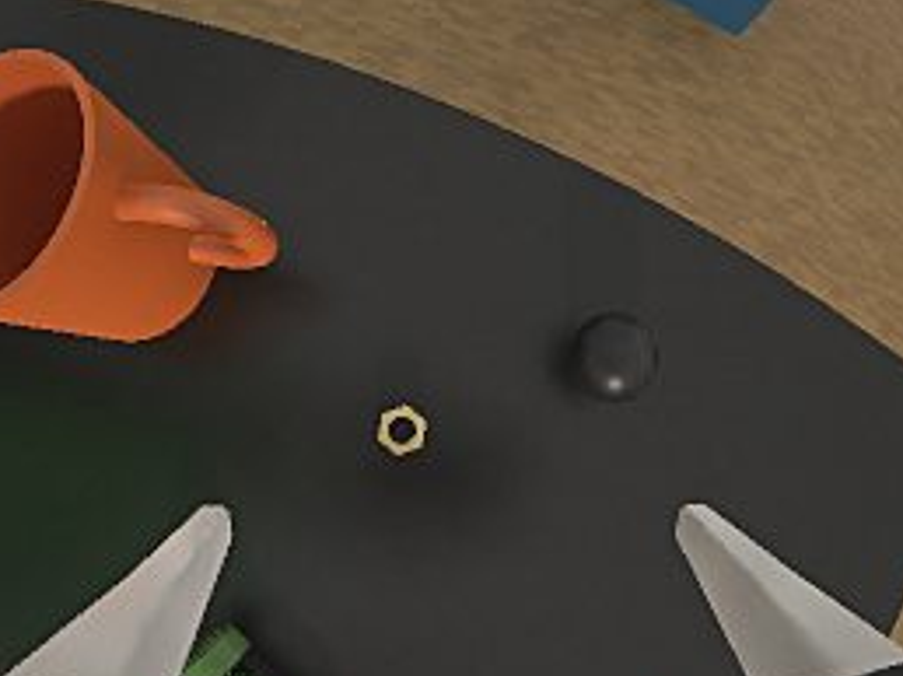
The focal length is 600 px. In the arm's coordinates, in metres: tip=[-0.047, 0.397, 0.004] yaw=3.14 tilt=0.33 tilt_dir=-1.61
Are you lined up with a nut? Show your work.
Nut: pixel (390, 439)
Spot straight below the gripper: (438, 468)
Gap right in the picture ≈ -0.018 m
Gap up in the picture ≈ 0.011 m
Picture right, in the arm's axes = (cos(yaw), sin(yaw)) = (cos(3.14), sin(3.14)) = (-1.000, 0.002)
Picture up, in the arm's axes = (-sin(yaw), cos(yaw)) = (-0.002, -1.000)
Move = gap right × picture right + gap up × picture up = -0.018 × (-1.000, 0.002) + 0.011 × (-0.002, -1.000) = (0.018, -0.011) m
Target = tip + move = (-0.047, 0.397) + (0.018, -0.011) = (-0.029, 0.386) m
Distance to move = √(0.018² + (-0.011)²) = 0.021 m
Lined up (within 0.02 m)? 0.021 ≥ 0.02, so no
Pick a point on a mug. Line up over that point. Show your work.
Mug: pixel (19, 187)
Spot straight below the gripper: (438, 468)
Gap right in the picture ≈ -0.154 m
Gap up in the picture ≈ 0.103 m
Picture right, in the arm's axes = (cos(yaw), sin(yaw)) = (cos(3.14), sin(3.14)) = (-1.000, 0.002)
Picture up, in the arm's axes = (-sin(yaw), cos(yaw)) = (-0.002, -1.000)
Move = gap right × picture right + gap up × picture up = -0.154 × (-1.000, 0.002) + 0.103 × (-0.002, -1.000) = (0.154, -0.103) m
Target = tip + move = (-0.047, 0.397) + (0.154, -0.103) = (0.107, 0.294) m
Distance to move = √(0.154² + (-0.103)²) = 0.185 m
Lined up before moving (within 0.02 m)? 0.185 ≥ 0.02, so no
